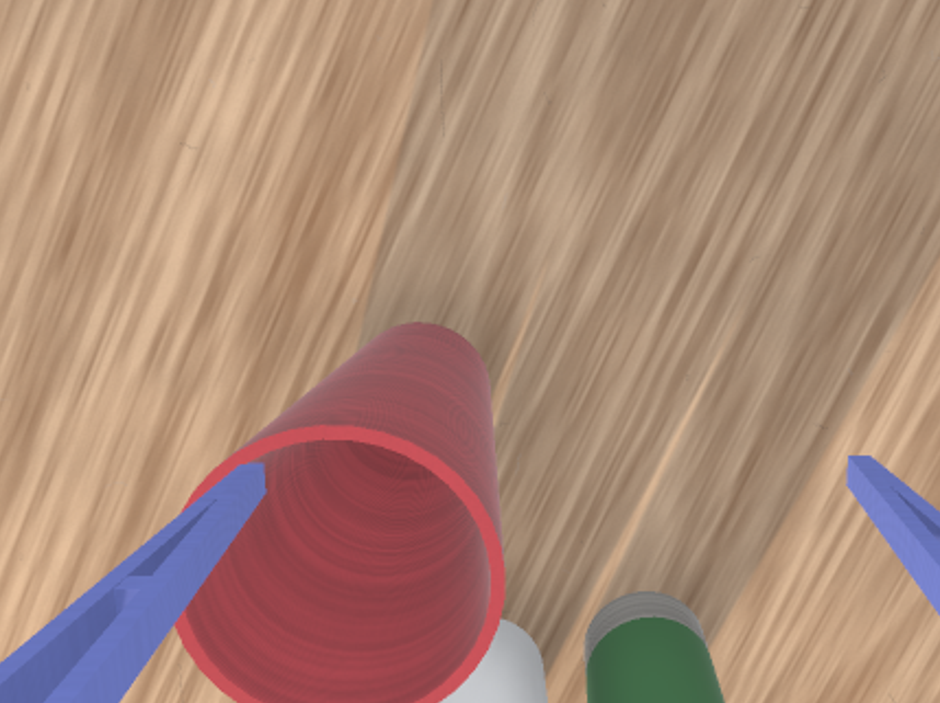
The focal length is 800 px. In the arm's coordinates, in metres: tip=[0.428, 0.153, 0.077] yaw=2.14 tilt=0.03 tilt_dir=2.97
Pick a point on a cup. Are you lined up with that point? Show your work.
Cup: pixel (362, 544)
Spot straight below the gripper: (549, 268)
Gap right in the image ≈ -0.053 m
Gap up in the image ≈ -0.066 m
Image right, in the arm's axes = (cos(yaw), sin(yaw)) = (cos(2.14), sin(2.14)) = (-0.539, 0.842)
Image up, in the arm's axes = (-sin(yaw), cos(yaw)) = (-0.842, -0.539)
Move = gap right × image right + gap up × image up = -0.053 × (-0.539, 0.842) + (-0.066) × (-0.842, -0.539) = (0.084, -0.009) m
New position = tip + move = (0.428, 0.153) + (0.084, -0.009) = (0.512, 0.144) m
Length of the move = √(0.084² + (-0.009)²) = 0.084 m
Lined up (within 0.02 m)? 0.084 ≥ 0.02, so no
